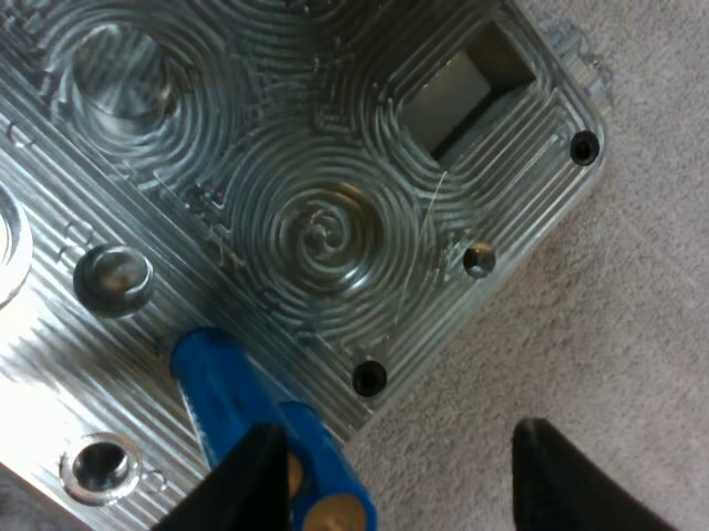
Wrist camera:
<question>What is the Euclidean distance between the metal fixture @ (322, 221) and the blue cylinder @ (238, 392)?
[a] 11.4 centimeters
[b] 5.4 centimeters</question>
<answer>[b] 5.4 centimeters</answer>
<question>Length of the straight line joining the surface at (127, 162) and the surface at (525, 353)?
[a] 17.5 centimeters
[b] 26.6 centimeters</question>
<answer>[a] 17.5 centimeters</answer>
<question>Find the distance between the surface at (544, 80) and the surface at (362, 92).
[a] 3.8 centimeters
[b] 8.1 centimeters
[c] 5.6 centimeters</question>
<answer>[c] 5.6 centimeters</answer>
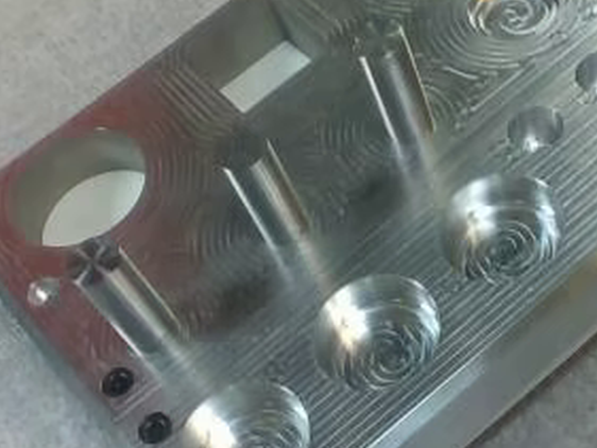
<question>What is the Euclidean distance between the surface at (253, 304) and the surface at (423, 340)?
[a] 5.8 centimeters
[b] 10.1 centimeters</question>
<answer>[a] 5.8 centimeters</answer>
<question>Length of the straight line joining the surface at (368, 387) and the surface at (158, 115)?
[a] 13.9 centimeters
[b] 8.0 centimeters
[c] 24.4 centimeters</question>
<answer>[a] 13.9 centimeters</answer>
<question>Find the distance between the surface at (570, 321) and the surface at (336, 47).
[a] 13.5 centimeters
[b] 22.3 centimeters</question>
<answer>[a] 13.5 centimeters</answer>
